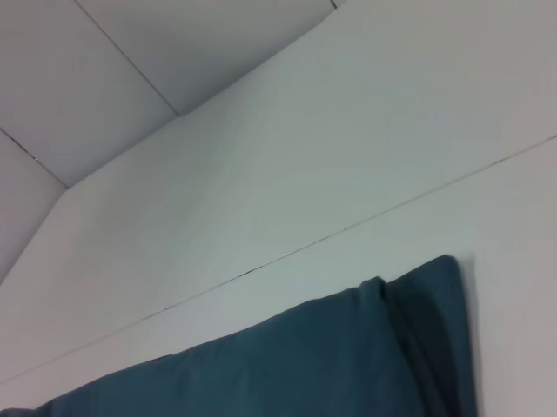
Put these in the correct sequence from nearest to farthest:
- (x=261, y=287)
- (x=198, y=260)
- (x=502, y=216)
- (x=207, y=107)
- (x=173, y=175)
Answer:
(x=502, y=216), (x=261, y=287), (x=198, y=260), (x=173, y=175), (x=207, y=107)

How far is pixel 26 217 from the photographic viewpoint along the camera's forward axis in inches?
46.55

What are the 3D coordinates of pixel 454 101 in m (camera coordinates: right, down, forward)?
(0.161, -0.104, 0.500)

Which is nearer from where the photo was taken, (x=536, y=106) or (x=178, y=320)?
(x=536, y=106)

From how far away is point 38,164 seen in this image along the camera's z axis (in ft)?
4.052

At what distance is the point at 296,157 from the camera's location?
628mm

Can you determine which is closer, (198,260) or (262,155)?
(198,260)

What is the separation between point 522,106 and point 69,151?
1.019 m

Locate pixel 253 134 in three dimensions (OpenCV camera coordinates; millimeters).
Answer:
(-43, -112, 765)

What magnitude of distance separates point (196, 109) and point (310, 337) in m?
0.751

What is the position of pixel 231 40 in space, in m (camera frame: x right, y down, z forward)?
(-0.094, -0.307, 0.952)

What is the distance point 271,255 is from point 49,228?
31.46 inches

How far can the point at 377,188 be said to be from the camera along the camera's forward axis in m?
0.478

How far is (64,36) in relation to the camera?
1004mm

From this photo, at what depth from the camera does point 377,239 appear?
1.409 ft

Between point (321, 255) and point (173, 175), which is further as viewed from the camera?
point (173, 175)

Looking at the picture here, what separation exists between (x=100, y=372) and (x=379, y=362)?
14.01 inches

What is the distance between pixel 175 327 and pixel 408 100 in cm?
33.6

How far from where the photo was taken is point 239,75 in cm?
99.2

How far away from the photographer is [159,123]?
109.9 cm

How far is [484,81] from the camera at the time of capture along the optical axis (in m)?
0.493

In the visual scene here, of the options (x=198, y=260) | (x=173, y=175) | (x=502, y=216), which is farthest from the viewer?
(x=173, y=175)

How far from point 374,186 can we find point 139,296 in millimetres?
319
